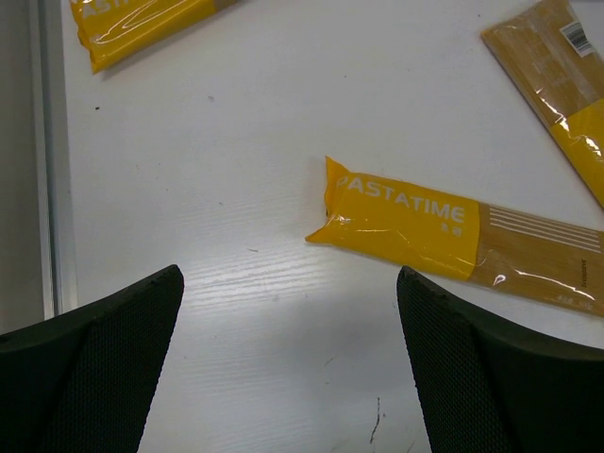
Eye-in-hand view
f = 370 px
Please report the distance between the lens and the yellow packet at x=415, y=226. Tell me briefly. Answer: Approximately 33.6cm.
Does the camera see the spot at x=413, y=346 at a greater distance than the spot at x=164, y=223? True or false? Answer: False
What distance is there between the table at x=237, y=142 and the spot at x=164, y=223? Tell me briefly. Answer: Roughly 11.0cm.
How do the table at x=237, y=142 and the spot at x=478, y=367 compare, which is closer to the camera? Answer in a sentence. Answer: That would be the spot at x=478, y=367.
Can you measure the yellow packet at x=415, y=226 to the spot at x=272, y=264? Tell me briefly. Answer: About 13.9cm.
Work out how much farther the spot at x=272, y=264 lies from the camera than the spot at x=118, y=409 does. Tell me briefly. Answer: Around 26.3cm, I think.
In this picture, how far from the camera is the spot at x=364, y=144? Tell me briefly. Answer: Roughly 38.2cm.
